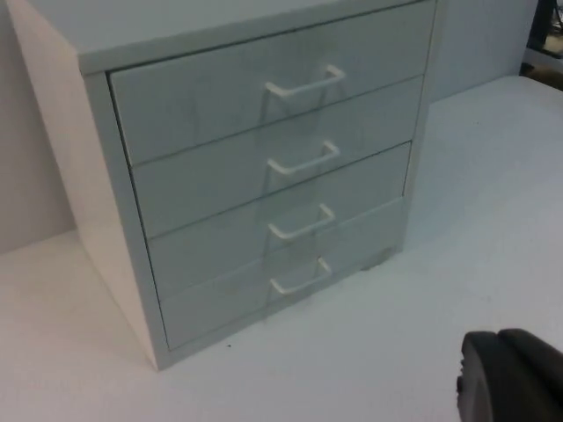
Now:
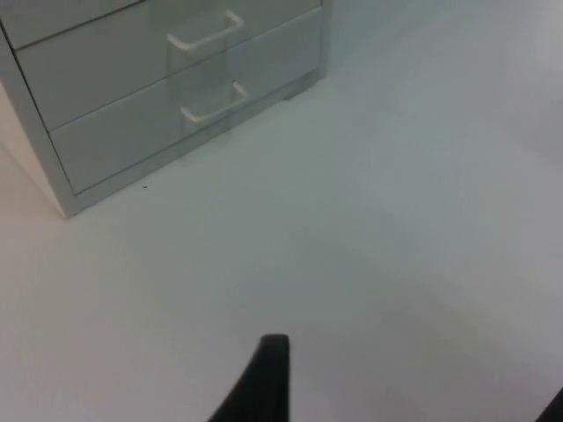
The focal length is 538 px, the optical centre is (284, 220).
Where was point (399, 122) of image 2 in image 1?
[472, 306]
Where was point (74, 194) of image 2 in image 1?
[169, 349]
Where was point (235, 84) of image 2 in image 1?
[320, 260]
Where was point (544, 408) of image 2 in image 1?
out of view
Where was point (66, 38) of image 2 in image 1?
[189, 228]
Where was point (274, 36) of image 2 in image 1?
[359, 220]
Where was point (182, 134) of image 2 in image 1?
[268, 300]
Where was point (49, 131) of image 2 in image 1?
[160, 298]
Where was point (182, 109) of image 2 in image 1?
[271, 280]
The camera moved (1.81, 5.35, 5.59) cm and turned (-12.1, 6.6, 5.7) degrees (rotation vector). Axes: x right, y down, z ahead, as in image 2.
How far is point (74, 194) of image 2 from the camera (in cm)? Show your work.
Same point in image 1: (169, 349)
Lens distortion: small
Corrected for the turn = (169, 349) rotated by (12.1, -6.6, -5.7) degrees = (115, 249)
Parallax in y = 249 − 194 = 55 px
Pixels from centre = 249 − 220 = 29 px
Depth = (focal length × move down − pixels from centre × move ahead) / parallax = (538 × 5.35 − 29 × 5.59) / 55 = (2878.3 − 162.11) / 55 = 2716.19 / 55 = 49.4 cm
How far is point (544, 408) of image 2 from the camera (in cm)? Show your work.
Same point in image 1: out of view, so can't triangulate
Depth ≈ 39.6 cm
